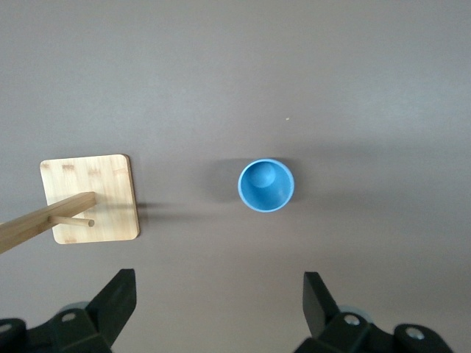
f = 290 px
Q1. how much to move the arm left or right and up or down so it lines up with the cup @ x=266, y=180
A1. 6.0 cm to the right; 3.0 cm up.

Q2. How far is it, along the gripper's heading, from the fingertips to the cup @ x=266, y=180?
A2. Approximately 35.3 cm.

